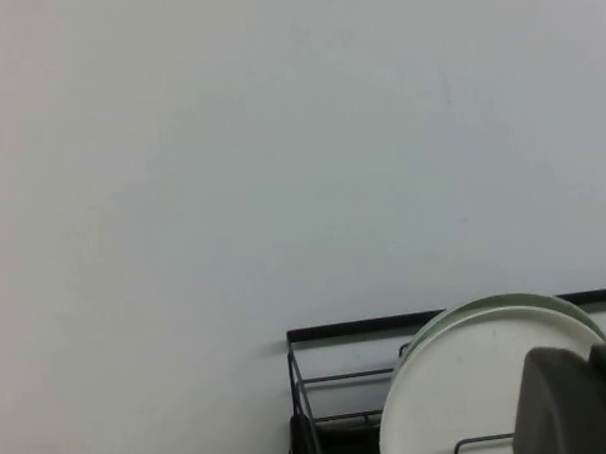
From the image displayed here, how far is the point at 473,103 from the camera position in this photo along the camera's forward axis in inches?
25.28

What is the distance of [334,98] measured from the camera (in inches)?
24.42

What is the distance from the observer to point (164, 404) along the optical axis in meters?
0.712

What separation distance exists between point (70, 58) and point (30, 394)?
1.015 feet

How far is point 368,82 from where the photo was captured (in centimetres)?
61.9

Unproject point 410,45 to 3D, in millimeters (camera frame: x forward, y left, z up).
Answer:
(613, -87, 147)

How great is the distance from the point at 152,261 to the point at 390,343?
0.242 meters

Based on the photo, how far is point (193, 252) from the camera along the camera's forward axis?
657mm

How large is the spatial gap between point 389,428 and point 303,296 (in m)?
0.151

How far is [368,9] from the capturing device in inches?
23.47

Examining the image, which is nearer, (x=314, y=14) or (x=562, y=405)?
(x=562, y=405)

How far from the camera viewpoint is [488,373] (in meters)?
0.603

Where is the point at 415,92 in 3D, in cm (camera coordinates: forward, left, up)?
(63.0, -9.4, 11.2)

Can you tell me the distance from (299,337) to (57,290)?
0.722 feet

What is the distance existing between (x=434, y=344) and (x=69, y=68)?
350mm

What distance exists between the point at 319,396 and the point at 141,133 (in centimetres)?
31.3

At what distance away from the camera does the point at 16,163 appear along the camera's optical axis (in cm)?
60.0

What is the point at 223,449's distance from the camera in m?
0.741

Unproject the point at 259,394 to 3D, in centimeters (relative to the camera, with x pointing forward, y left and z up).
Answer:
(72.5, 4.2, -16.0)
